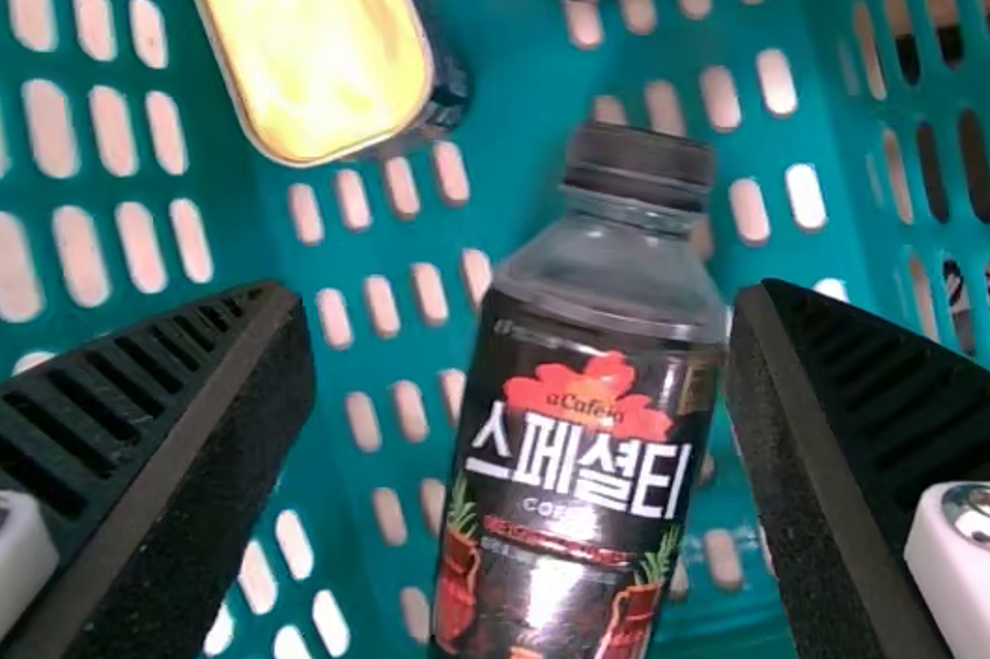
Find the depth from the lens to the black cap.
184 mm.
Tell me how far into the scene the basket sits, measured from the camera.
171 mm.
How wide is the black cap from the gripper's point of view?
18 mm.
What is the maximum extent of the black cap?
38 mm.
